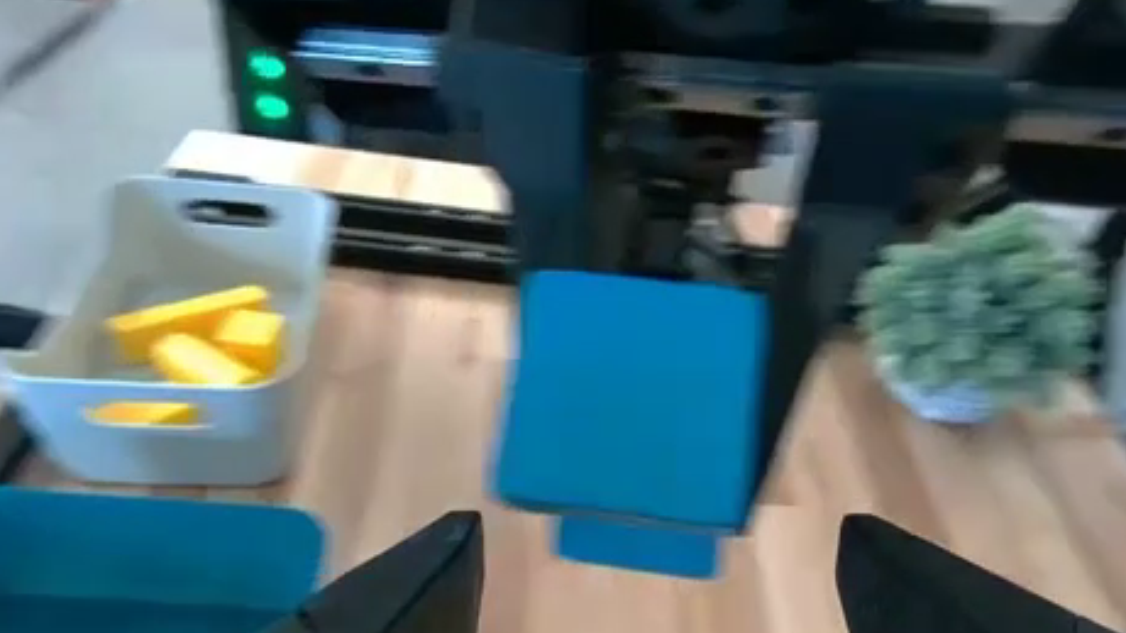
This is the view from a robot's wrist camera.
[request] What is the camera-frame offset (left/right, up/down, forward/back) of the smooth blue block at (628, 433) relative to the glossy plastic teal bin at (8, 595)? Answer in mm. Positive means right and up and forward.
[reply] 282, 81, -231
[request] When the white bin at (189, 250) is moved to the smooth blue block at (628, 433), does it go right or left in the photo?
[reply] right
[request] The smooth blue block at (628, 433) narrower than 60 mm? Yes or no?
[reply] Yes
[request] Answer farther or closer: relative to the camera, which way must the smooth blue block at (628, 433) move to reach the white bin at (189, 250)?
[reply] farther
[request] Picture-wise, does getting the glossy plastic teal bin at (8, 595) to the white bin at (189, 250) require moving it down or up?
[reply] up
